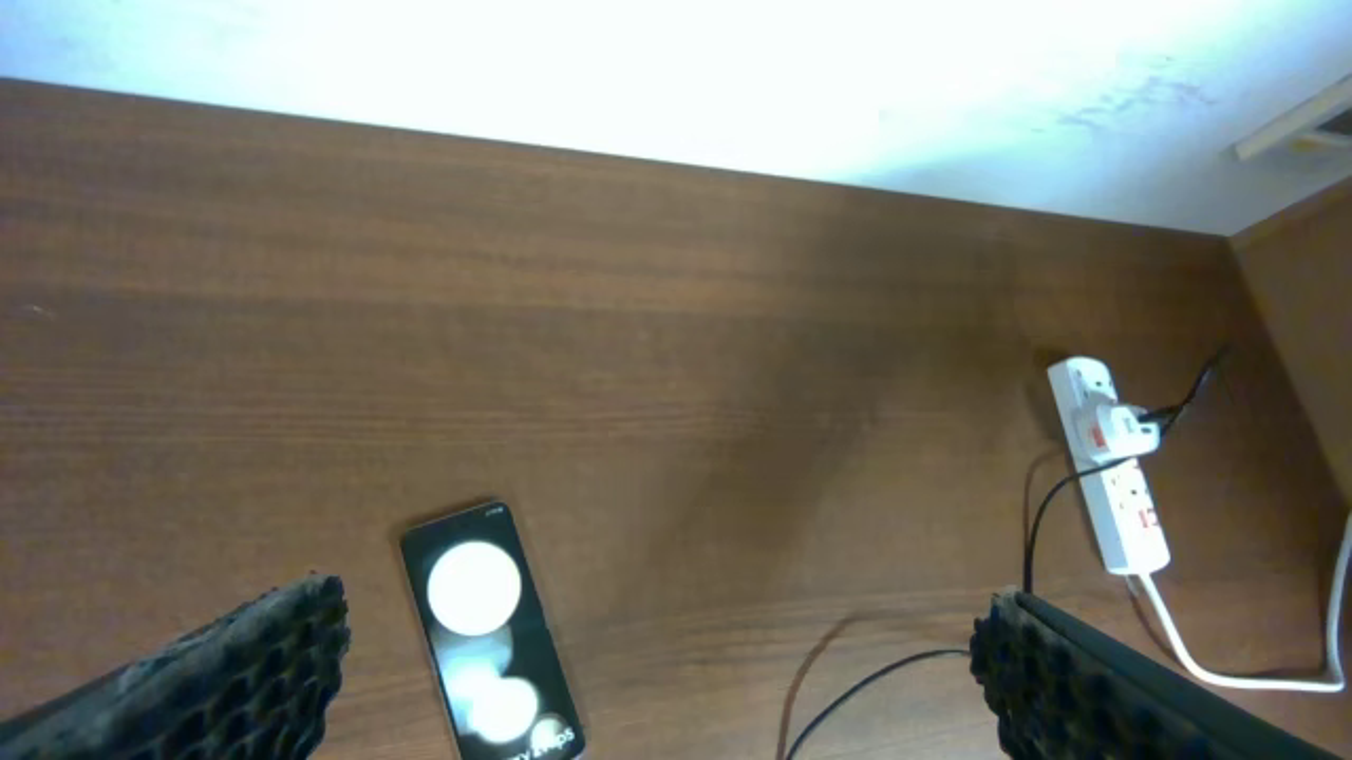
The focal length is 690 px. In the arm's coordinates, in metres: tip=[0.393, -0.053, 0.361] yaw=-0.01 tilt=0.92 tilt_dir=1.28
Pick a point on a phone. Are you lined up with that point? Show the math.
Phone: pixel (480, 613)
Going straight down, the gripper lands at: (468, 664)
Error right in the picture ~ 0.004 m
Error up in the picture ~ 0.030 m
Picture right, in the arm's axes = (cos(yaw), sin(yaw)) = (cos(-0.01), sin(-0.01)) = (1.000, -0.010)
Picture up, in the arm's axes = (-sin(yaw), cos(yaw)) = (0.010, 1.000)
Move = error right * picture right + error up * picture up = 0.004 * (1.000, -0.010) + 0.030 * (0.010, 1.000) = (0.004, 0.030) m
Goal = tip + move = (0.393, -0.053) + (0.004, 0.030) = (0.397, -0.023) m
Length of the move = sqrt(0.004**2 + 0.030**2) = 0.030 m
Lined up (within 0.02 m)? 0.030 >= 0.02, so no
